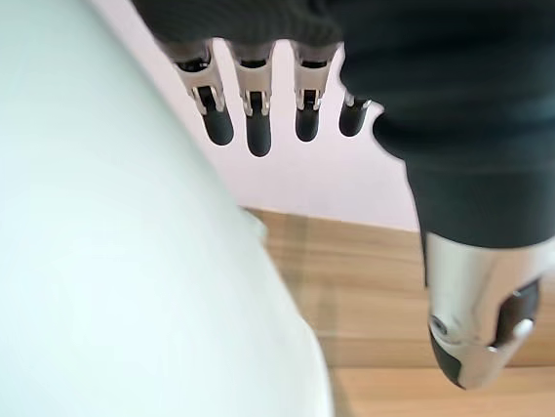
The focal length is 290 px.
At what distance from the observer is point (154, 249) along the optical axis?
0.07 m

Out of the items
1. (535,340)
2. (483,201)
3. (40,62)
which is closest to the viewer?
(483,201)

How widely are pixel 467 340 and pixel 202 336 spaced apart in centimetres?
6.9

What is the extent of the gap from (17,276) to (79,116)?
5.8cm

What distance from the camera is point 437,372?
0.388 ft

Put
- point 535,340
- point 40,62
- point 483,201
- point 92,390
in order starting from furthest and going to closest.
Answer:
point 535,340, point 40,62, point 92,390, point 483,201

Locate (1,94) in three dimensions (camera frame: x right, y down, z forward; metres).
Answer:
(-0.080, -0.033, 0.088)

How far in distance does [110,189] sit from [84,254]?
0.060 ft

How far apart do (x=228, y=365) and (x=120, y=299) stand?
38 mm

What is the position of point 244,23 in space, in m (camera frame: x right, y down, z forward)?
(-0.007, -0.039, 0.064)

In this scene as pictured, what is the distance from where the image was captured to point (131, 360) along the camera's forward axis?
0.07 metres

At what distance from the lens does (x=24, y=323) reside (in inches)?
2.62

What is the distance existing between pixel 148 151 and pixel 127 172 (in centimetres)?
1.6

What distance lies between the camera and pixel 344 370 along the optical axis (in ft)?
0.35

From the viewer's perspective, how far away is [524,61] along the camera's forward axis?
39 mm

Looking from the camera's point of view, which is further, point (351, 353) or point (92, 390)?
point (351, 353)

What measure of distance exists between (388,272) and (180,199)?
99mm

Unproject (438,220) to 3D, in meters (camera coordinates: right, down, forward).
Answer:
(0.031, 0.002, 0.055)

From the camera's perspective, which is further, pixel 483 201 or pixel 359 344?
pixel 359 344

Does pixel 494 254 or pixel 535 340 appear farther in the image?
pixel 535 340

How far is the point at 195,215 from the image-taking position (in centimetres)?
9.9

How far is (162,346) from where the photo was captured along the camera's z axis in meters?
0.08

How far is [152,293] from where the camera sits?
0.07 metres
